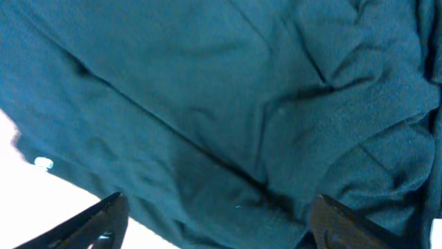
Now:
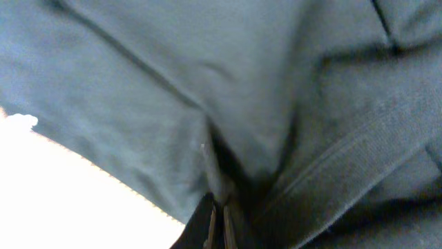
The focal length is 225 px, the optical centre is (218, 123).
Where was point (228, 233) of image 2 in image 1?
on the gripper
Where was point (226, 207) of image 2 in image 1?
on the gripper
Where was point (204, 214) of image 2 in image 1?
on the gripper
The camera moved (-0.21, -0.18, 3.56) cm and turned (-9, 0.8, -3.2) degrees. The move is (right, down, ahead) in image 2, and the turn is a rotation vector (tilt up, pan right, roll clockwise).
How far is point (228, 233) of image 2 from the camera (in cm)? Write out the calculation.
Same point in image 1: it moves with the camera, so can't triangulate
Depth by eye ≈ 6.2 cm
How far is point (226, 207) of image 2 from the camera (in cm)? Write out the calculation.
Same point in image 1: it moves with the camera, so can't triangulate
Depth by eye ≈ 7.7 cm
